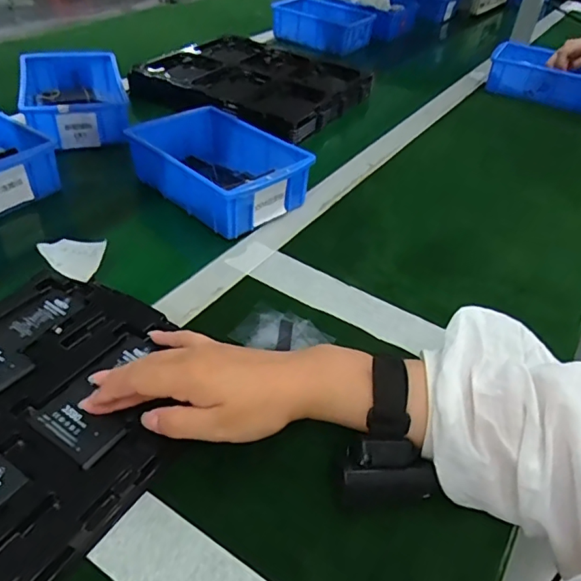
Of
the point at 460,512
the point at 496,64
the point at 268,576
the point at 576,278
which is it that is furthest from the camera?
the point at 496,64

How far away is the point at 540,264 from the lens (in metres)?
0.609

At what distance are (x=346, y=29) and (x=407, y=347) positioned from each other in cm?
88.6

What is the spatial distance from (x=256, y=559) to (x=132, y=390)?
0.131 meters

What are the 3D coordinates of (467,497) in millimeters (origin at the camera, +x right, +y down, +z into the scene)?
(116, 135, 338)

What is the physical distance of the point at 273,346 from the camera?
1.467 ft

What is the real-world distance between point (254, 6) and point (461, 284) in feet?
3.803

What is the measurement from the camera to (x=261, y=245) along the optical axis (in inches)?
22.00

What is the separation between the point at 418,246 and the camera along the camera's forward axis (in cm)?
62.1

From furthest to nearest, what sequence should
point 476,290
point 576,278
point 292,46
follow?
point 292,46 → point 576,278 → point 476,290

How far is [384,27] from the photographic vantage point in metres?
1.199

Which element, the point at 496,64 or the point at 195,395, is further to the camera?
the point at 496,64

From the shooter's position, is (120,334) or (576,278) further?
(576,278)

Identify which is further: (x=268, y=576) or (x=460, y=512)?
(x=460, y=512)

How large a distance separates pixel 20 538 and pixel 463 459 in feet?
0.881

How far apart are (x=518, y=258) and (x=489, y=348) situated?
0.288 m

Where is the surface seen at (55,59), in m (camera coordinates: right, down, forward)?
(-0.358, -0.353, 0.788)

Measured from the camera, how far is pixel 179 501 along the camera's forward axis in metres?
0.338

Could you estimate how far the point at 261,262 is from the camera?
0.532 metres

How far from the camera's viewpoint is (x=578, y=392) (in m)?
0.336

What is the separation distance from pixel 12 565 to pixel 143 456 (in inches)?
3.62

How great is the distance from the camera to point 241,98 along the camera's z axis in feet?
2.891

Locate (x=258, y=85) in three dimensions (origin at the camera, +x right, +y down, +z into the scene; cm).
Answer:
(-5.3, -34.6, 87.3)
